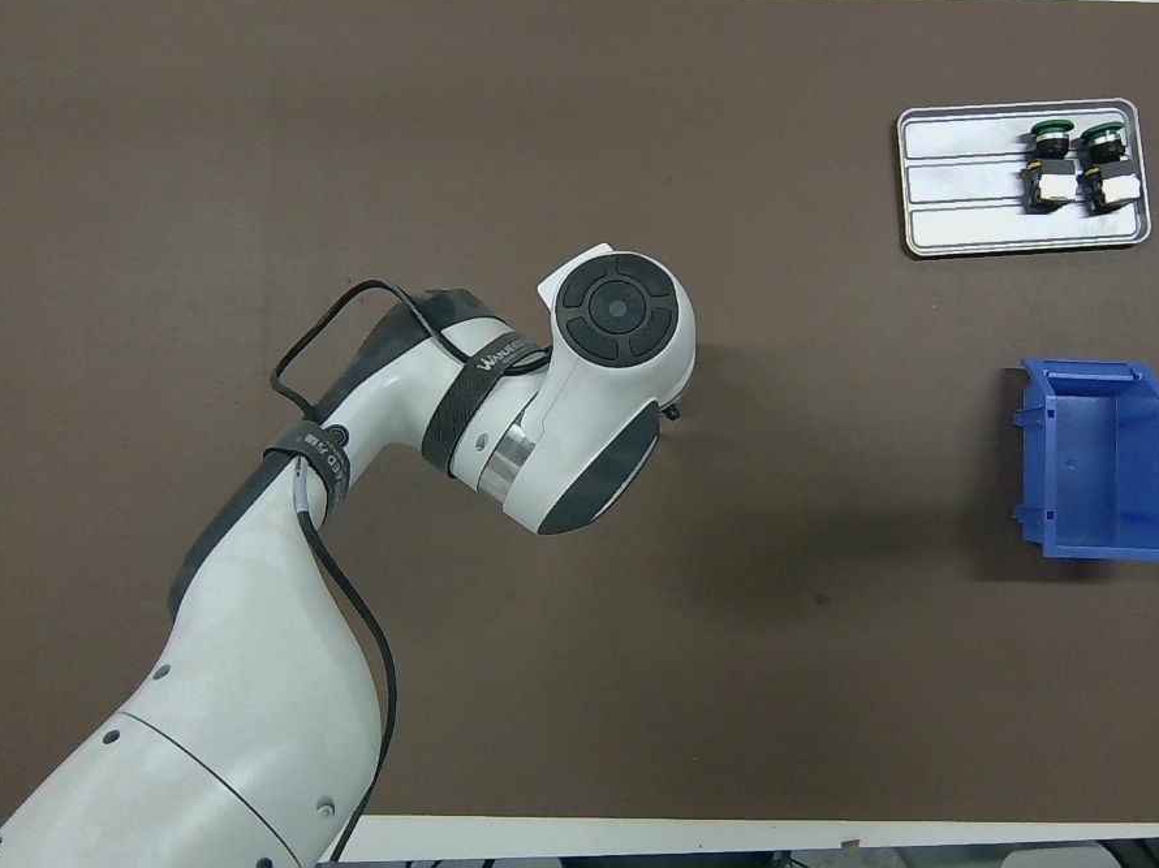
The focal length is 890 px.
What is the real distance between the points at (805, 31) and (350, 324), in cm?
52.9
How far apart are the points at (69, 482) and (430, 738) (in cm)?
41.9
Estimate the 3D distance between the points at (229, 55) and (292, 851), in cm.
78.3
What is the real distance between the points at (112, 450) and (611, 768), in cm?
55.6
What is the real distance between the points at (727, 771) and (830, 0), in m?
0.748
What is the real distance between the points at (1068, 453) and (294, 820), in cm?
72.4
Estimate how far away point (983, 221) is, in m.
0.874
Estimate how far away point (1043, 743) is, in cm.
82.3
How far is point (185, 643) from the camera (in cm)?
39.2
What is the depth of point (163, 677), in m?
0.382
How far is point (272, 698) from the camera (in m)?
0.377
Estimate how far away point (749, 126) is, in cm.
87.7
